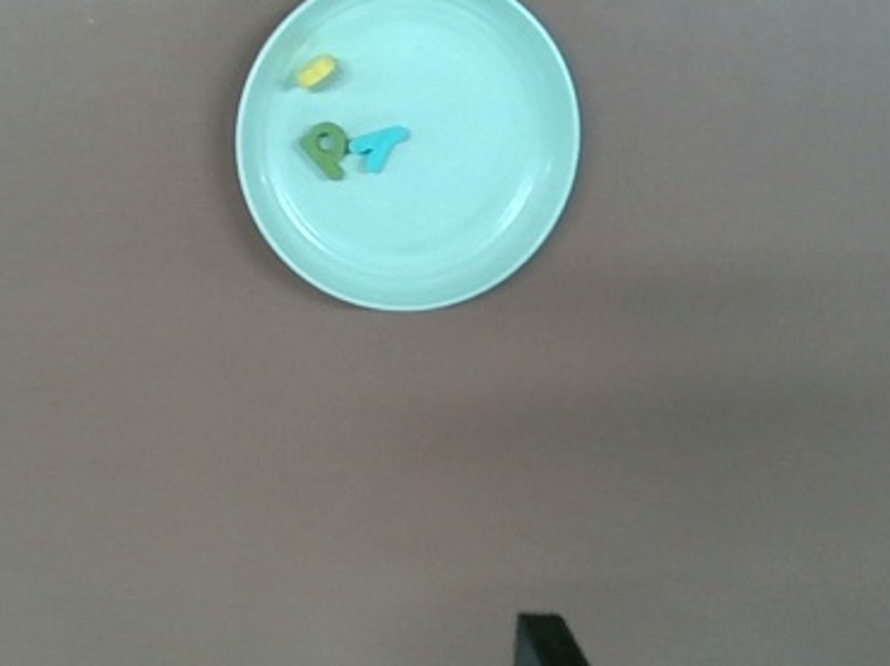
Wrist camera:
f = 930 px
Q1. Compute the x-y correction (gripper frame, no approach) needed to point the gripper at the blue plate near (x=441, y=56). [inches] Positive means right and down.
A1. [3.6, -6.1]

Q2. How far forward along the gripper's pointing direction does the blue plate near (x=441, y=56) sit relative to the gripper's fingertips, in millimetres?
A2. 399

